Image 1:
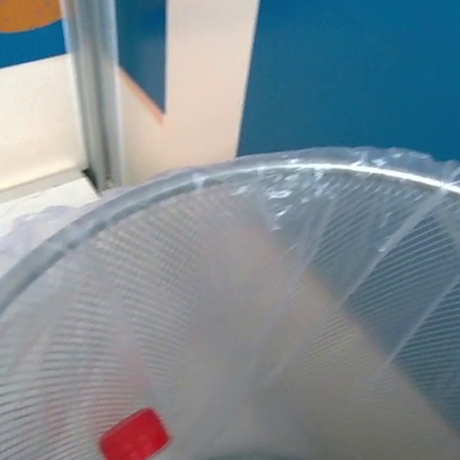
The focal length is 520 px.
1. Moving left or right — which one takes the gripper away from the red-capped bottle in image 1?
right
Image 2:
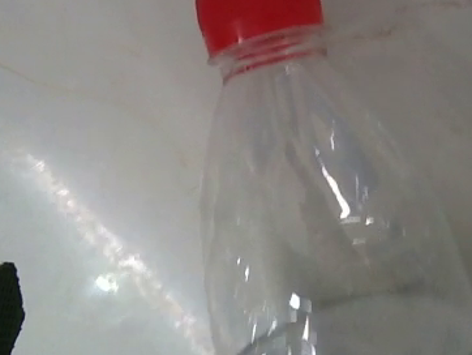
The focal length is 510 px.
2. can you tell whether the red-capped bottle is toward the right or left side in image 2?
right
